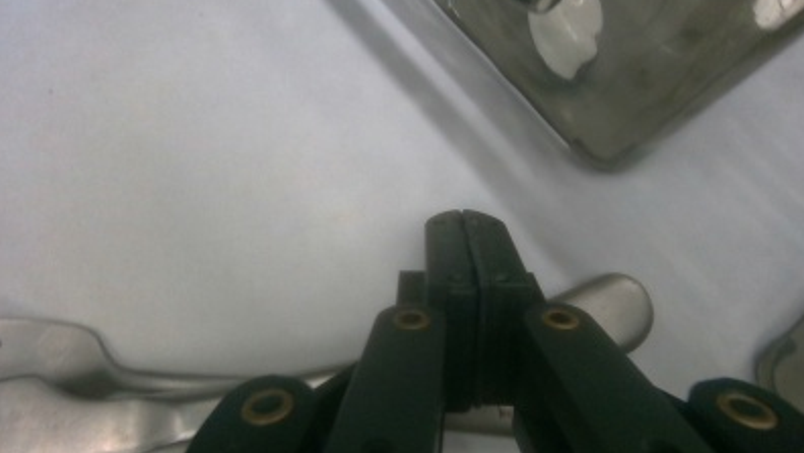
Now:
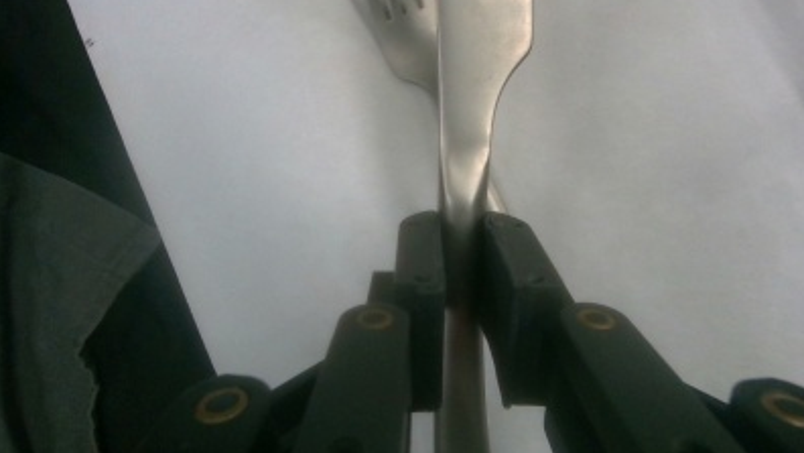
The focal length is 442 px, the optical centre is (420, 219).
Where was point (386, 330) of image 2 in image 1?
on the gripper
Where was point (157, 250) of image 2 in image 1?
out of view
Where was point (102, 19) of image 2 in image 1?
out of view
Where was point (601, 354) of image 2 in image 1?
on the gripper
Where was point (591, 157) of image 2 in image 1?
out of view
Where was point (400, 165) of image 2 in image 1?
out of view
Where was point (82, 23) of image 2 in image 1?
out of view
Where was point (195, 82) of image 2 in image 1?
out of view
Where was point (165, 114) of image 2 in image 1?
out of view
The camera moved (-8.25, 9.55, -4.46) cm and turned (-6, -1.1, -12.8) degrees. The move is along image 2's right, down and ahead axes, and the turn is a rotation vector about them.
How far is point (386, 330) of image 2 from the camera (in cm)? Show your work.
Match in image 1: it moves with the camera, so can't triangulate
Depth ~ 6.6 cm
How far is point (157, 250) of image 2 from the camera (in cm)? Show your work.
Match in image 1: out of view, so can't triangulate
Depth ~ 18.9 cm
